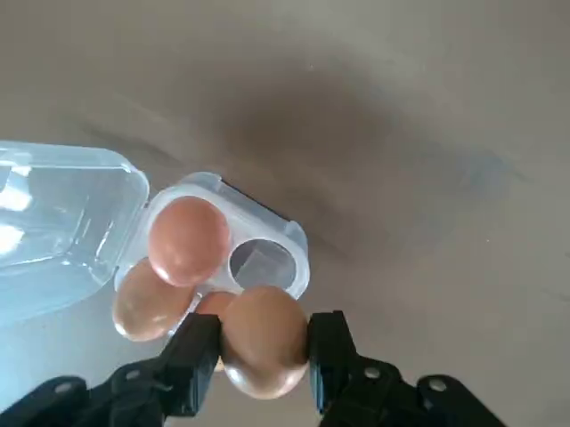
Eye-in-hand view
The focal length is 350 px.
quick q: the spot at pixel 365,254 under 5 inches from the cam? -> no
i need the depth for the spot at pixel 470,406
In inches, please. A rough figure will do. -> Estimated at 3 inches.
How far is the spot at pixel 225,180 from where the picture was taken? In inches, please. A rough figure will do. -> I'd say 9 inches.
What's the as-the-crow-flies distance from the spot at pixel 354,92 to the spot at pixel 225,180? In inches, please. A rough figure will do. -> I'd say 4 inches.
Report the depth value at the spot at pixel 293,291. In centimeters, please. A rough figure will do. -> The depth is 21 centimeters.
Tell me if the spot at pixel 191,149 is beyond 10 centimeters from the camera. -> yes
